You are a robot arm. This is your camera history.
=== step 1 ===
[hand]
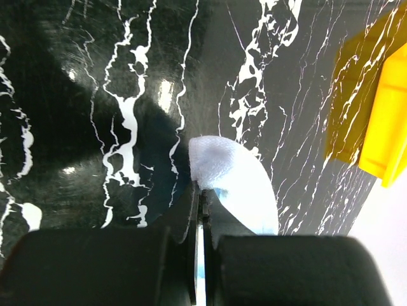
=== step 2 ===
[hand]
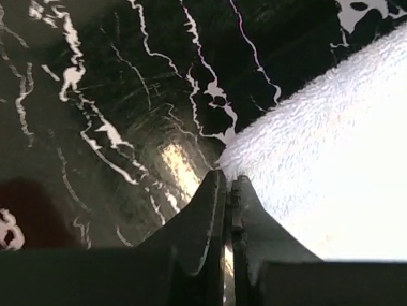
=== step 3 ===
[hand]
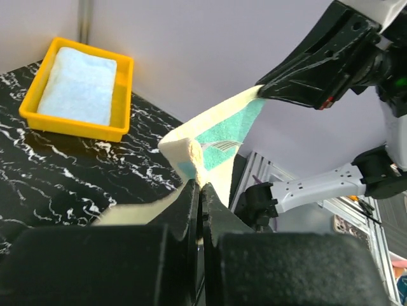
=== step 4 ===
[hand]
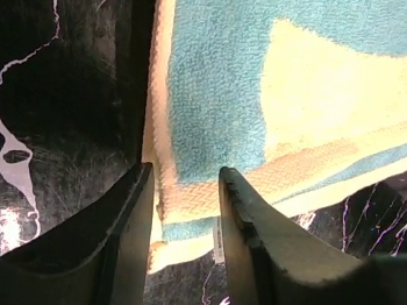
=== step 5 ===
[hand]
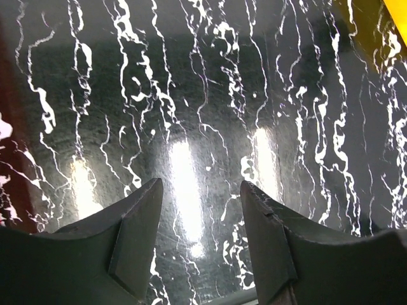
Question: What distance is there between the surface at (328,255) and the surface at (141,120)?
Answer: 298 mm

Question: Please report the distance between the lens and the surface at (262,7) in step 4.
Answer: 144 mm

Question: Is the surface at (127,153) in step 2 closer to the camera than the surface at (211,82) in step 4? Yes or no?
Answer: no

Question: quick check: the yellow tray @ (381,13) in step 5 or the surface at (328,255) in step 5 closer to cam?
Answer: the surface at (328,255) in step 5

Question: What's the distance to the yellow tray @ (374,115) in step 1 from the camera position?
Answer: 399 mm

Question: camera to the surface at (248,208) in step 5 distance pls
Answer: 131 mm

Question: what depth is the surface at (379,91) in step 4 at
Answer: 208 mm

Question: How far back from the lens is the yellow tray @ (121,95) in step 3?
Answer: 785 mm

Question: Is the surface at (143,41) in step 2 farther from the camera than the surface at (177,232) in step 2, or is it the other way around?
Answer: the surface at (143,41) in step 2

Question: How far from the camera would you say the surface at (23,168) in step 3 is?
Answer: 542 mm

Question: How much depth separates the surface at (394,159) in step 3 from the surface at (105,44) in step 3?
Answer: 392 mm

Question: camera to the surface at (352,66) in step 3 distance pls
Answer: 269 mm

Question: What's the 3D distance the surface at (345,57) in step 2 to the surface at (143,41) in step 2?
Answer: 114 mm

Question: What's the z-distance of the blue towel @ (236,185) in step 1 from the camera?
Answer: 160 mm

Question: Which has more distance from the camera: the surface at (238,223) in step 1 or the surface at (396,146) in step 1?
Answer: the surface at (396,146) in step 1

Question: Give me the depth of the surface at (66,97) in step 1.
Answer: 122 mm

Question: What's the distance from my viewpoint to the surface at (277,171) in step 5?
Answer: 380 mm

